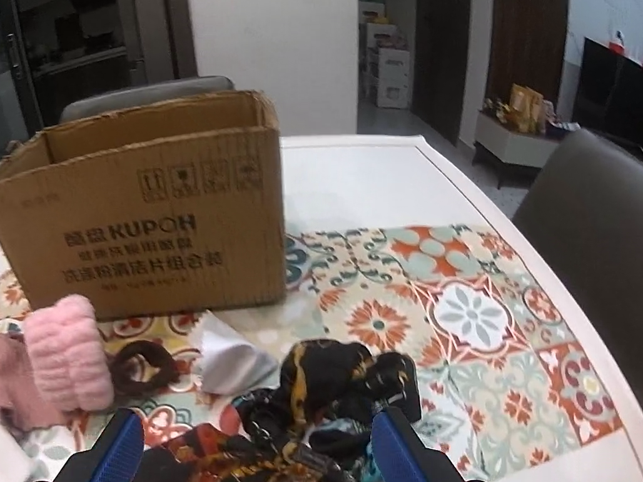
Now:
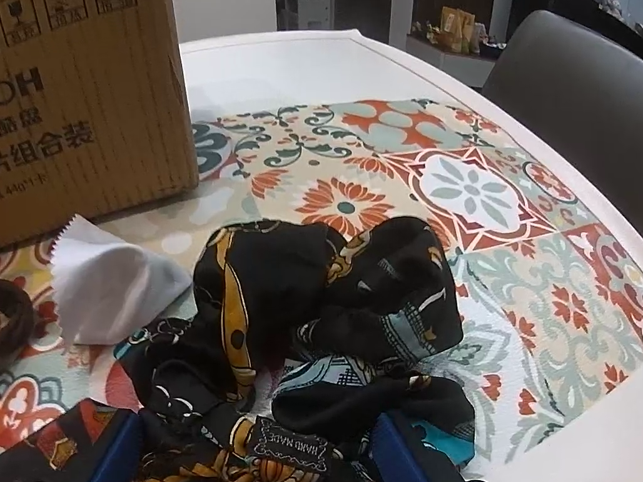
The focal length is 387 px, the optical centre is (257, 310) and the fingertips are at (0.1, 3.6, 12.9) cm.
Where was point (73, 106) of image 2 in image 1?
[213, 242]
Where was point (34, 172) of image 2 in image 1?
[180, 275]
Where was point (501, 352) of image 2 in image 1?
[454, 431]
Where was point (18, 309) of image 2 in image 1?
[162, 362]
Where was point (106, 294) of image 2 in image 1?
[228, 367]
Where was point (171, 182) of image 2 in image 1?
[268, 294]
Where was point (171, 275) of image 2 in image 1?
[265, 360]
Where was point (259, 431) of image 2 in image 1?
[298, 449]
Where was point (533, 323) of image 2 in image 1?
[484, 415]
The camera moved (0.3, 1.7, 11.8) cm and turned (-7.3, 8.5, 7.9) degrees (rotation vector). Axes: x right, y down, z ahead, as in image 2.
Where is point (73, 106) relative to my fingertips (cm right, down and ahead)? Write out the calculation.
Same point in image 1: (213, 242)
Lens distortion: too large to triangulate
Depth: about 14.5 cm
Right of the camera: about -8.4 cm
Down from the camera: about -9.4 cm
From the fingertips = (right, down, depth) - fingertips = (-8.4, -9.4, 14.5) - (0.1, 3.6, 12.9) = (-8.5, -13.0, 1.6) cm
If I closed now, would that point be between the fingertips? no
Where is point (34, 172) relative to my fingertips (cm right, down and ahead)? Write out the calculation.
Same point in image 1: (180, 275)
Lens distortion: too large to triangulate
Depth: about 16.4 cm
Right of the camera: about -11.3 cm
Down from the camera: about -7.0 cm
From the fingertips = (right, down, depth) - fingertips = (-11.3, -7.0, 16.4) - (0.1, 3.6, 12.9) = (-11.4, -10.6, 3.5) cm
If I closed now, would that point be between the fingertips? no
